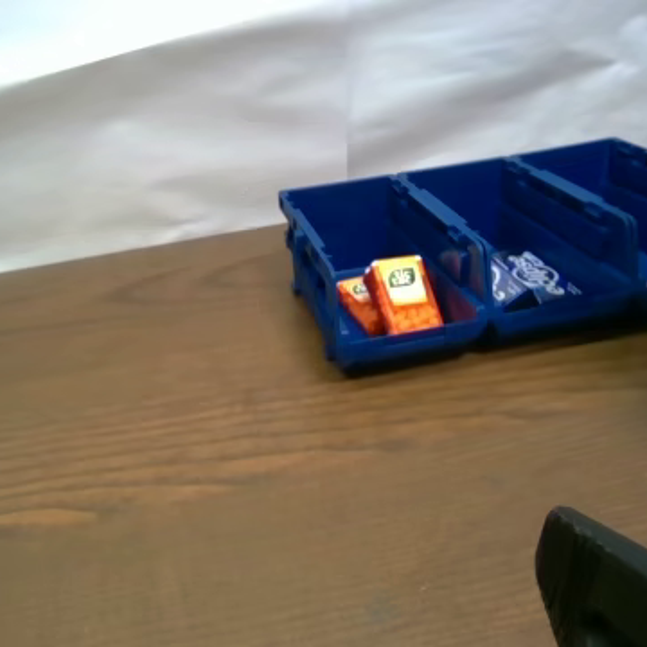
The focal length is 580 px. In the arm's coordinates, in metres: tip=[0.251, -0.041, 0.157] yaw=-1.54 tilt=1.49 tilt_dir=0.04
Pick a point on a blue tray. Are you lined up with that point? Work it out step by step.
Blue tray: at (626, 243)
Where the gripper would land if it went straight down: below the image
Gap right in the image ≈ 0.217 m
Gap up in the image ≈ 0.295 m
Image right, in the arm's axes = (cos(yaw), sin(yaw)) = (cos(-1.54), sin(-1.54)) = (0.031, -1.000)
Image up, in the arm's axes = (-sin(yaw), cos(yaw)) = (1.000, 0.031)
Move = gap right · image right + gap up · image up = 0.217 · (0.031, -1.000) + 0.295 · (1.000, 0.031) = (0.302, -0.208) m
Target = tip + move = (0.251, -0.041) + (0.302, -0.208) = (0.553, -0.249) m
Length of the move = √(0.302² + (-0.208)²) = 0.367 m
Lined up (within 0.02 m)? 0.367 ≥ 0.02, so no
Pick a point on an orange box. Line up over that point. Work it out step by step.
Orange box: at (398, 284)
Where the gripper would land if it went straight down: below the image
Gap right in the image ≈ 0.074 m
Gap up in the image ≈ 0.294 m
Image right, in the arm's axes = (cos(yaw), sin(yaw)) = (cos(-1.54), sin(-1.54)) = (0.031, -1.000)
Image up, in the arm's axes = (-sin(yaw), cos(yaw)) = (1.000, 0.031)
Move = gap right · image right + gap up · image up = 0.074 · (0.031, -1.000) + 0.294 · (1.000, 0.031) = (0.296, -0.065) m
Target = tip + move = (0.251, -0.041) + (0.296, -0.065) = (0.547, -0.106) m
Length of the move = √(0.296² + (-0.065)²) = 0.303 m
Lined up already (within 0.02 m)? 0.303 ≥ 0.02, so no
